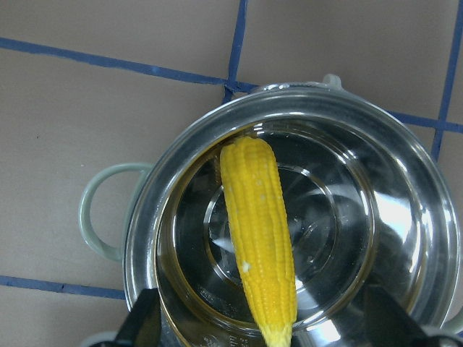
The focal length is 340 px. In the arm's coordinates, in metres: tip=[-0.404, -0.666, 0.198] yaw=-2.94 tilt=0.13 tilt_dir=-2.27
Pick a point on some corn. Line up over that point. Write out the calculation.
Corn: at (259, 231)
Going straight down, the gripper lands at: (235, 242)
Error right in the image ≈ 0.019 m
Error up in the image ≈ 0.008 m
Image right, in the arm's axes = (cos(yaw), sin(yaw)) = (cos(-2.94), sin(-2.94)) = (-0.980, -0.200)
Image up, in the arm's axes = (-sin(yaw), cos(yaw)) = (0.200, -0.980)
Move = error right · image right + error up · image up = 0.019 · (-0.980, -0.200) + 0.008 · (0.200, -0.980) = (-0.017, -0.012) m
Target = tip + move = (-0.404, -0.666) + (-0.017, -0.012) = (-0.421, -0.678) m
Length of the move = √((-0.017)² + (-0.012)²) = 0.021 m
Lined up already (within 0.02 m)? 0.021 ≥ 0.02, so no
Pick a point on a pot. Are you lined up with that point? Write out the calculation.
Pot: at (372, 218)
Going straight down, the gripper lands at: (235, 242)
Error right in the image ≈ 0.130 m
Error up in the image ≈ 0.009 m
Image right, in the arm's axes = (cos(yaw), sin(yaw)) = (cos(-2.94), sin(-2.94)) = (-0.980, -0.200)
Image up, in the arm's axes = (-sin(yaw), cos(yaw)) = (0.200, -0.980)
Move = error right · image right + error up · image up = 0.130 · (-0.980, -0.200) + 0.009 · (0.200, -0.980) = (-0.126, -0.035) m
Target = tip + move = (-0.404, -0.666) + (-0.126, -0.035) = (-0.530, -0.701) m
Length of the move = √((-0.126)² + (-0.035)²) = 0.131 m
Lined up (within 0.02 m)? 0.131 ≥ 0.02, so no
